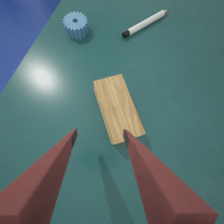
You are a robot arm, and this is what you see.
Which is closer to the hand's fingertips, the marker or the block?
The block.

For the TCP to reach the gear, what translation is needed in the TCP frame?
0.046 m left, 0.155 m up, 0.135 m forward.

